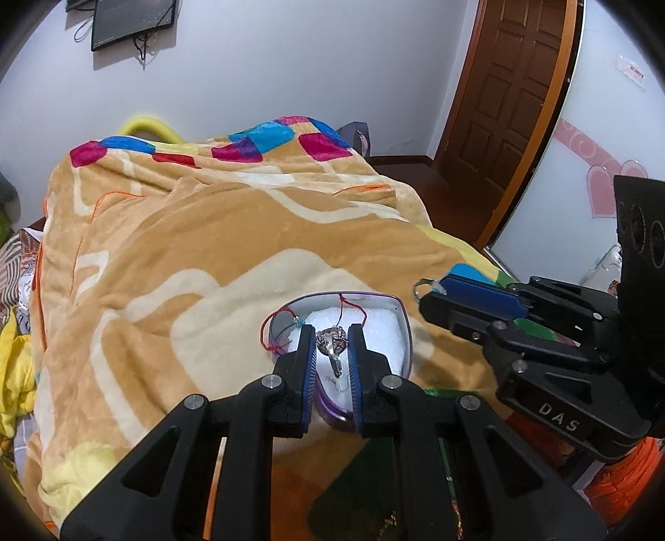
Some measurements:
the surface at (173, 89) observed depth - 0.767m
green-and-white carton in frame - Nope
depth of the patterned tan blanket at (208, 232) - 0.221m
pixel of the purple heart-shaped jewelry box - (405, 333)
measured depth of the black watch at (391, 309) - Not in frame
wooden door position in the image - (507, 95)
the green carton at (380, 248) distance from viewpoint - No green carton in this image
